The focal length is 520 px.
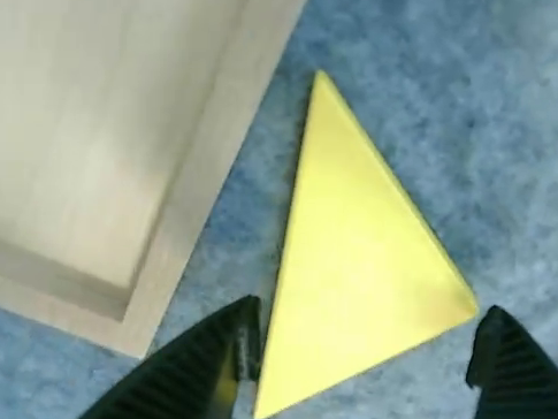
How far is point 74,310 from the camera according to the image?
133 millimetres

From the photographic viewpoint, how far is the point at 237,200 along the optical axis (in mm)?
125

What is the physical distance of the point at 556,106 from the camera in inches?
4.28

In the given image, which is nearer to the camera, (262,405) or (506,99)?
(506,99)

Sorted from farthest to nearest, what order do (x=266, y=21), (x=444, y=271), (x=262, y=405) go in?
(x=262, y=405), (x=444, y=271), (x=266, y=21)

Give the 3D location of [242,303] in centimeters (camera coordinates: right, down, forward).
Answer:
(-0.8, 2.1, 11.4)

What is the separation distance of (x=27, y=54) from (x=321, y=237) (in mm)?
75

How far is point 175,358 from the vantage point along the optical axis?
0.322 feet

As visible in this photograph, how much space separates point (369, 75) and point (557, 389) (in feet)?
0.229

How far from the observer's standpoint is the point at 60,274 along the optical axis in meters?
0.135

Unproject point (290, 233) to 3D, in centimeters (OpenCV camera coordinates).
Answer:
(0.3, 0.6, 12.1)

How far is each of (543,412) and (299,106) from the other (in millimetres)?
75

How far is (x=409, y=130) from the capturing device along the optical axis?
114 millimetres

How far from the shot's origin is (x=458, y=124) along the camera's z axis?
0.369ft

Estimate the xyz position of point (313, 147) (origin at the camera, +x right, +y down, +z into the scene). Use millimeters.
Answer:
(7, -13, 112)

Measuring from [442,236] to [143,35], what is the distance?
0.081 meters

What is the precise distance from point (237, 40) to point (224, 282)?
0.206 feet

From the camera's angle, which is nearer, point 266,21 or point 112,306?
point 266,21

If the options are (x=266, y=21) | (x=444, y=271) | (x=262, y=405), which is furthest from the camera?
(x=262, y=405)

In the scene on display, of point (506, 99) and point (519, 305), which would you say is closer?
point (506, 99)

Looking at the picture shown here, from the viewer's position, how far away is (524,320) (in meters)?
0.133

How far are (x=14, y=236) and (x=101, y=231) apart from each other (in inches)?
0.89

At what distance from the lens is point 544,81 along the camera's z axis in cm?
10.7
